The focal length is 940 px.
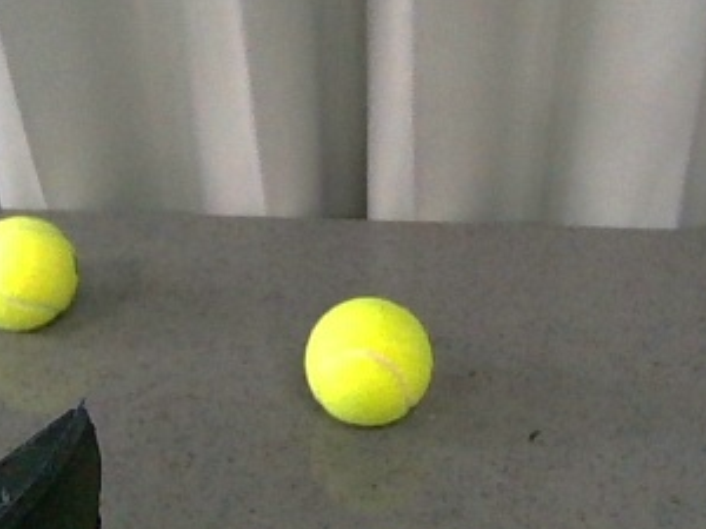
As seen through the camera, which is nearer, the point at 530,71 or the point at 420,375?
the point at 420,375

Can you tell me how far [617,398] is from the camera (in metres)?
0.526

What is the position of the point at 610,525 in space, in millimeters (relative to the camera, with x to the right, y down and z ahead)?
(124, 125, 448)

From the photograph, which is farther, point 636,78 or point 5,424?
point 636,78

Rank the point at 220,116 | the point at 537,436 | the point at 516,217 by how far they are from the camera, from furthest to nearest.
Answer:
the point at 516,217 → the point at 220,116 → the point at 537,436

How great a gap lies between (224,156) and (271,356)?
0.193 meters

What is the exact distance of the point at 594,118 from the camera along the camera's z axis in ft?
2.172

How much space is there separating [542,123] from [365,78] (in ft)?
0.441

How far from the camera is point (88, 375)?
0.556 metres

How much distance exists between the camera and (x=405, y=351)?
0.483m

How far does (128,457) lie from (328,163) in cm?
29.8

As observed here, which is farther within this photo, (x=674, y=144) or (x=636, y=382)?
(x=674, y=144)

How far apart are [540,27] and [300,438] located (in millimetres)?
333

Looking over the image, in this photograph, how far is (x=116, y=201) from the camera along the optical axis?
74.7 cm

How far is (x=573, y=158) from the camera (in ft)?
2.253

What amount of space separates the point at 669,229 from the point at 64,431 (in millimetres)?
653

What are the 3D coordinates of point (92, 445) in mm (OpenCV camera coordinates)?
(-28, 20, 103)

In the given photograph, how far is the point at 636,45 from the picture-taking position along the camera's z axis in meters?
0.618

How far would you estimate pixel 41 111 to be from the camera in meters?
0.678

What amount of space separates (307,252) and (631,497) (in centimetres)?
29.3

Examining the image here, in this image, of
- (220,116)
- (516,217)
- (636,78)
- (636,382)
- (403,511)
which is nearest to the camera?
(403,511)

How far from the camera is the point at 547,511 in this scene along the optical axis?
1.503 ft

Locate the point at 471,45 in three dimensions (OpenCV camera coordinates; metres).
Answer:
(0.081, -0.150, 0.633)
